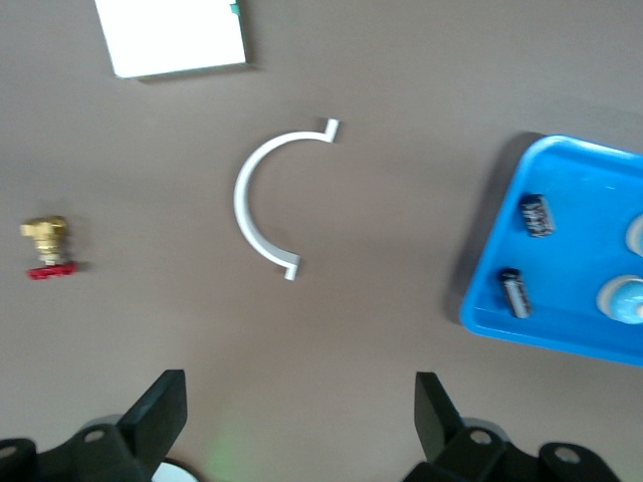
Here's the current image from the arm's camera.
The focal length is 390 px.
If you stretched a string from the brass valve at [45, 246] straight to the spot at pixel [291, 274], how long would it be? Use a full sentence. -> The real-world distance between the brass valve at [45, 246] and the spot at pixel [291, 274] is approximately 30.3 centimetres.
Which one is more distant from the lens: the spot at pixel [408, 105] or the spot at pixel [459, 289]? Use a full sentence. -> In this photo, of the spot at pixel [408, 105] and the spot at pixel [459, 289], the more distant one is the spot at pixel [459, 289].
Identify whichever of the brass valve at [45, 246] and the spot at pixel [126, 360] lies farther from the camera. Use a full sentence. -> Of the two, the brass valve at [45, 246] and the spot at pixel [126, 360], the farther is the spot at pixel [126, 360].
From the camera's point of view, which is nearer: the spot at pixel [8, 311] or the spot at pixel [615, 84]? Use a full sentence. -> In the comparison between the spot at pixel [8, 311] and the spot at pixel [615, 84], the closer to the camera is the spot at pixel [615, 84].
